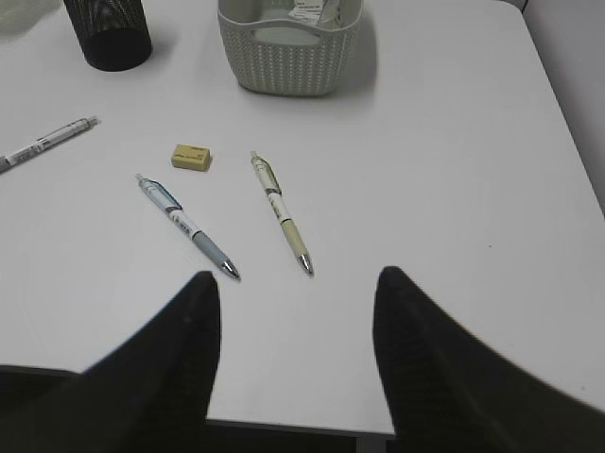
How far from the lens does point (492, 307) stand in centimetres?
37.0

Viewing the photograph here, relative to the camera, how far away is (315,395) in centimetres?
32.3

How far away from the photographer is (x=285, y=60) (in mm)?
469

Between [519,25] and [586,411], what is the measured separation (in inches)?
26.69

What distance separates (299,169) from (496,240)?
0.191 metres

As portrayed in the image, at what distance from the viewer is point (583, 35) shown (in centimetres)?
52.5

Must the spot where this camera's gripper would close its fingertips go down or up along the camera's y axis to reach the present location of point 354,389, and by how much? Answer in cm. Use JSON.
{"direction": "down", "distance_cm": 10.1}

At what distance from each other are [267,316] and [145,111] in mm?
270

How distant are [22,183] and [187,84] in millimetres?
197

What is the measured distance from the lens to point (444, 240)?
408 mm

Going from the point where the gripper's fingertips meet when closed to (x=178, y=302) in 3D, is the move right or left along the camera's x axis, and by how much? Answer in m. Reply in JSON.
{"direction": "left", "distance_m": 0.026}

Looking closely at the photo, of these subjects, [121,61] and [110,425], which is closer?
[110,425]

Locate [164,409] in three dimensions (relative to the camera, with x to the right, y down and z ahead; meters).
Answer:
(-0.022, 0.032, 0.075)

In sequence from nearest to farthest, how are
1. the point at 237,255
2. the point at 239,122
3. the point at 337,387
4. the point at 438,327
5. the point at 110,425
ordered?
the point at 110,425
the point at 438,327
the point at 337,387
the point at 237,255
the point at 239,122

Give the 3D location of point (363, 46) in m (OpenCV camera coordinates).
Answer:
(0.074, -0.204, 0.584)

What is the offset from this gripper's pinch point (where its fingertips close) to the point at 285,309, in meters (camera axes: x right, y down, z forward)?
(-0.014, 0.052, 0.240)

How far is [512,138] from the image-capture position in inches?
19.36

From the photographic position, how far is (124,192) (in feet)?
1.395

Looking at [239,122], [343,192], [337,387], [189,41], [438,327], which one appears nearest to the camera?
[438,327]

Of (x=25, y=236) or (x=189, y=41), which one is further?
(x=189, y=41)

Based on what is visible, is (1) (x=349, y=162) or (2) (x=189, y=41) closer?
(1) (x=349, y=162)

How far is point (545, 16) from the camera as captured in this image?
0.604m

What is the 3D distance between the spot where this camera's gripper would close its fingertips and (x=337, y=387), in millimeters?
230

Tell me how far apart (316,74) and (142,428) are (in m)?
0.456

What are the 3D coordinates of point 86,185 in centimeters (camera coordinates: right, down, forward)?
(-20.0, -2.2, 42.9)

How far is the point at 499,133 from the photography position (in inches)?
19.53

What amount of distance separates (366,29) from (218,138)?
26.9cm
